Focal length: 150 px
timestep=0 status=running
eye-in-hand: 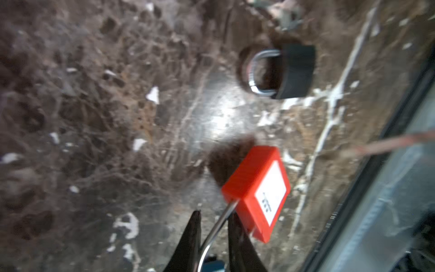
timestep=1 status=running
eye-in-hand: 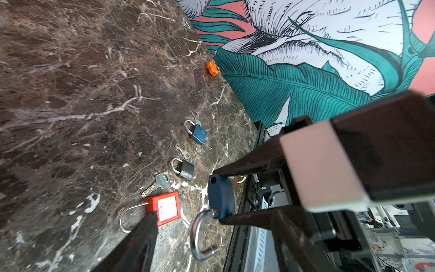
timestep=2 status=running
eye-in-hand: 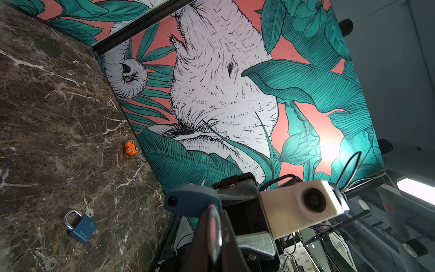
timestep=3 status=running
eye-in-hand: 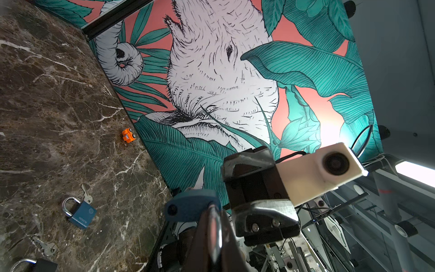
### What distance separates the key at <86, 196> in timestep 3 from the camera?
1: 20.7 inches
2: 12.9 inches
2: 12.9 inches

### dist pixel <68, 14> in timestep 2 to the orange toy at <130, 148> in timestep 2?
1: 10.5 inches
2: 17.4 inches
2: 17.4 inches

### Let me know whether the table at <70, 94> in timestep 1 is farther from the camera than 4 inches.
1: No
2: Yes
2: Yes

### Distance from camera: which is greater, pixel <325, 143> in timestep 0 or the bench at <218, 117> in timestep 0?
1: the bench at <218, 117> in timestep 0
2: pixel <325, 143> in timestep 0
2: pixel <325, 143> in timestep 0

